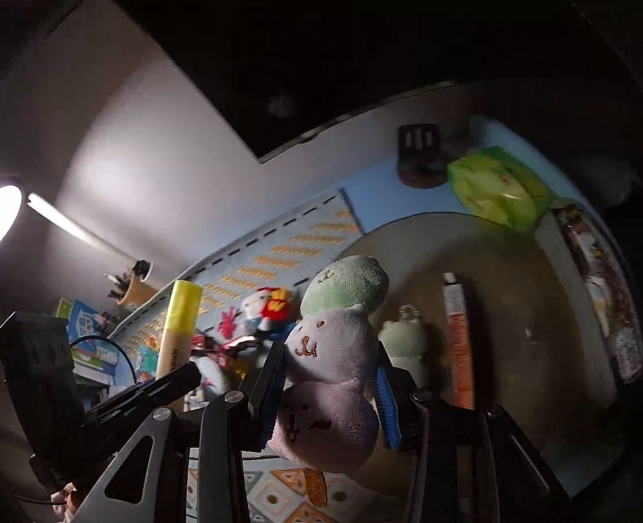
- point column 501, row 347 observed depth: 0.21m
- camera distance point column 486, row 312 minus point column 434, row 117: -0.09m
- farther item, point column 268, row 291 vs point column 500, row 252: point column 268, row 291
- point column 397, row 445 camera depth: 0.06m
